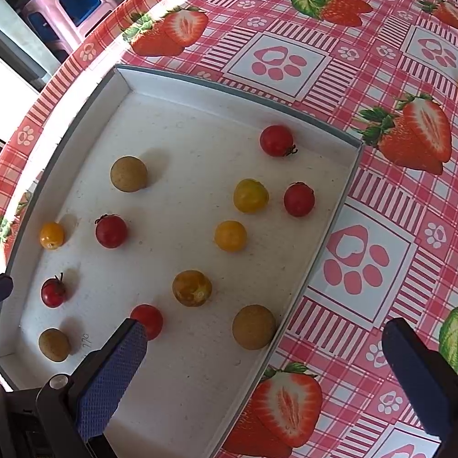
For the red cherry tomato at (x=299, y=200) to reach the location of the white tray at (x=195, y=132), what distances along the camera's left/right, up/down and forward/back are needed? left 7.3 centimeters, up 5.7 centimeters and forward 2.7 centimeters
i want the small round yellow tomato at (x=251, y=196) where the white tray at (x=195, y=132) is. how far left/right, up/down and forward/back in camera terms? left 4.4 centimeters, up 5.5 centimeters and forward 2.8 centimeters
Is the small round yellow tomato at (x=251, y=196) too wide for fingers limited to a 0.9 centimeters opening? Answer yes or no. yes
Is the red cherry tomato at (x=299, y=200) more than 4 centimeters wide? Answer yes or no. no
